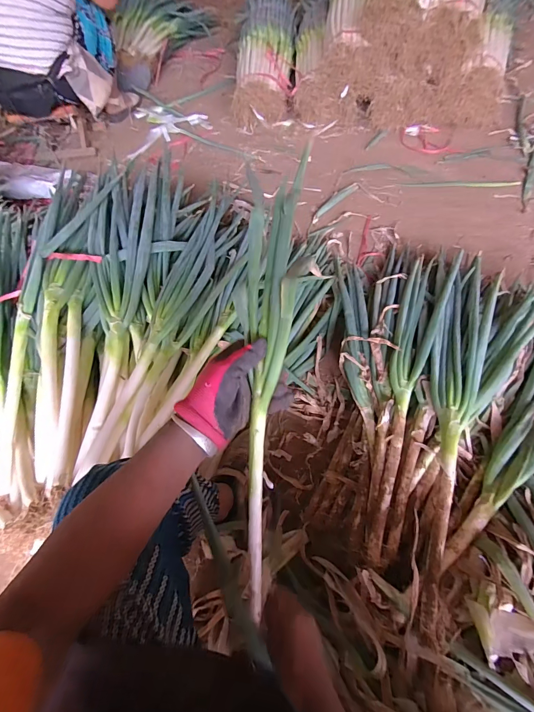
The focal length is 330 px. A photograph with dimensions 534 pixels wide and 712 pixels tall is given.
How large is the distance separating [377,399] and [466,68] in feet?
4.634

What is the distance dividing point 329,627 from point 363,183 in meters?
1.342

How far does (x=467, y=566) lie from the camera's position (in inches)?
21.77

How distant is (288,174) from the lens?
1.300 meters

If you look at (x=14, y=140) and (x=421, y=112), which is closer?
(x=421, y=112)

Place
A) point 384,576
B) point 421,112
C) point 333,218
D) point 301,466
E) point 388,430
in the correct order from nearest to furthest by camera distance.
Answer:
point 384,576, point 388,430, point 301,466, point 333,218, point 421,112

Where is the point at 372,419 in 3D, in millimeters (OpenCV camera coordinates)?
(233, 140, 728)

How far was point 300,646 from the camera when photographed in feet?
1.270

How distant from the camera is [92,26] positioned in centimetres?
129.1

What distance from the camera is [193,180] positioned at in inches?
52.28

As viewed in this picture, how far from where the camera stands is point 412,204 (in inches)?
46.31

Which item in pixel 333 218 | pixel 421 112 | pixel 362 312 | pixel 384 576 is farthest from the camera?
pixel 421 112

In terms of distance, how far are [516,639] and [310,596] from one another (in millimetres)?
295

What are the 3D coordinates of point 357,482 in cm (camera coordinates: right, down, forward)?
(18.8, 26.4, 68.5)

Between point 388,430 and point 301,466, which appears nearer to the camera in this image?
point 388,430

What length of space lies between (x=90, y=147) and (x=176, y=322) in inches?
50.64

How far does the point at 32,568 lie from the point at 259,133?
1670 millimetres

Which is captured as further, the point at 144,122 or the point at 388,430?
the point at 144,122

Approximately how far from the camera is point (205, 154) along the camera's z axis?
1411 millimetres

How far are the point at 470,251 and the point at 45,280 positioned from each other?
1196mm

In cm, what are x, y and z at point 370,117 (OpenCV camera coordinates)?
(44.0, -101.0, 139.5)

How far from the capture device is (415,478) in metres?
0.672

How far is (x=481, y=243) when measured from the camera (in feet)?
3.548
